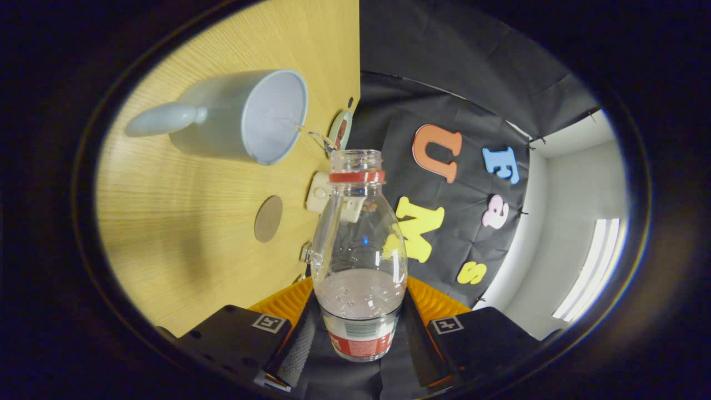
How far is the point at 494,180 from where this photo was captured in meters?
0.979

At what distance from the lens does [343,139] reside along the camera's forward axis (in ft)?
2.187

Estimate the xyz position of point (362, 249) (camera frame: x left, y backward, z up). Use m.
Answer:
(-0.001, -0.092, -0.025)

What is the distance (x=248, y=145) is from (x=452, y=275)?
1266 mm

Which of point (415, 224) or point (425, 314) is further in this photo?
point (415, 224)

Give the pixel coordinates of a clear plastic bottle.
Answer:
(358, 239)

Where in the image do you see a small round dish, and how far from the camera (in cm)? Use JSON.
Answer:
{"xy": [340, 130], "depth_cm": 57.6}

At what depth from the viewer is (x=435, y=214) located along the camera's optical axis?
3.104ft

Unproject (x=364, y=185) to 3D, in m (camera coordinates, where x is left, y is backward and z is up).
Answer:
(-0.002, -0.095, 0.013)

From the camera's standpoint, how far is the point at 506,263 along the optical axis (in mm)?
1082

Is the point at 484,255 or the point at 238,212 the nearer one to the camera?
the point at 238,212

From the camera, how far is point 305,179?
50.4 cm

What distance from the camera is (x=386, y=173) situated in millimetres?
891

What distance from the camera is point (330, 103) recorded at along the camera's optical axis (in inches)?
18.64

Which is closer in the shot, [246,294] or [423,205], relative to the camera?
[246,294]

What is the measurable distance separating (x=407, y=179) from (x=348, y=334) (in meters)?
0.890

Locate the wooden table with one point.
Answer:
(184, 244)

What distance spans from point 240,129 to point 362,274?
120 mm

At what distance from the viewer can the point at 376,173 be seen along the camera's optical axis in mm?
95

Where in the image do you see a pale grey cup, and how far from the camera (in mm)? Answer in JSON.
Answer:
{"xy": [244, 117], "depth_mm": 80}

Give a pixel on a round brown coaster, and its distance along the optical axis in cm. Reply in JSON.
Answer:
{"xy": [268, 218], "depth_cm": 33.1}

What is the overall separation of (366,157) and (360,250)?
0.183 feet
